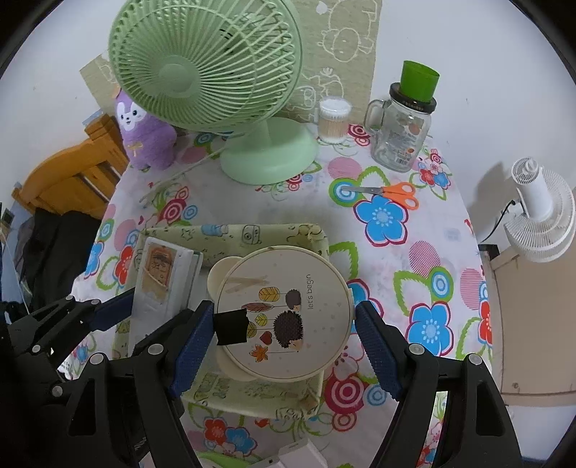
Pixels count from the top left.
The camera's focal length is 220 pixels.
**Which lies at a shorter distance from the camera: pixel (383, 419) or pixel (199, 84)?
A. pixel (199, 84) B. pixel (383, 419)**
A. pixel (199, 84)

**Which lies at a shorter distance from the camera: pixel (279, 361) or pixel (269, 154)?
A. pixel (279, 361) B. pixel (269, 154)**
A. pixel (279, 361)

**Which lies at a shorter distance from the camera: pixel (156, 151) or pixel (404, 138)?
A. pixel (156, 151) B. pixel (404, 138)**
B. pixel (404, 138)

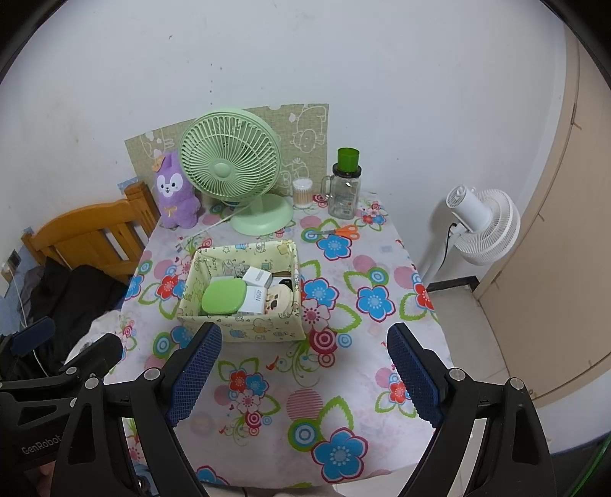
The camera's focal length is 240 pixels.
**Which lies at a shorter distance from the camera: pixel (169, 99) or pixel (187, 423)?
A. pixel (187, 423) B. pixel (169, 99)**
A. pixel (187, 423)

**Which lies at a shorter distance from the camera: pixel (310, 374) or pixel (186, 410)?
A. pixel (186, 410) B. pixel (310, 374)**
A. pixel (186, 410)

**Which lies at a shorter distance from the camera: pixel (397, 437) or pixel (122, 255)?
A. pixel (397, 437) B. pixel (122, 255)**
A. pixel (397, 437)

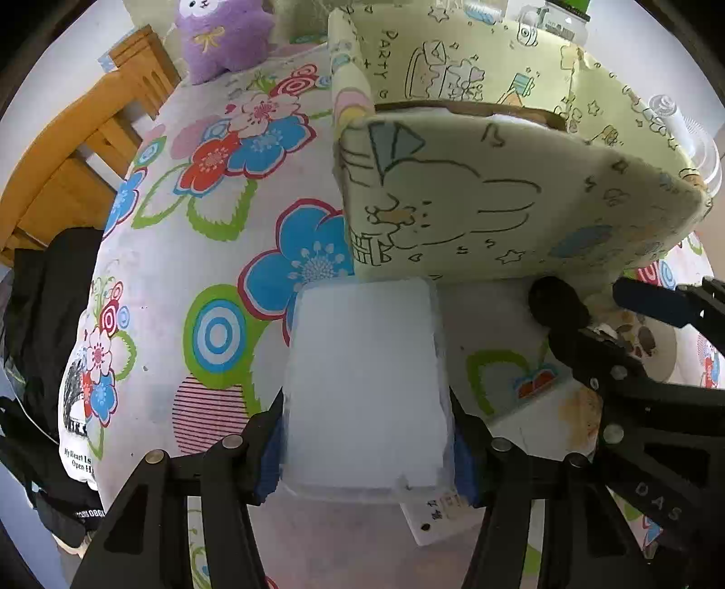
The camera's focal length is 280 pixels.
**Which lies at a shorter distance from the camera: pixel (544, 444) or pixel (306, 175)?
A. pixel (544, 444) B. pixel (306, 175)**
A. pixel (544, 444)

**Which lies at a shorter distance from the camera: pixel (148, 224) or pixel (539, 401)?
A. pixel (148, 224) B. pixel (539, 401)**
B. pixel (539, 401)

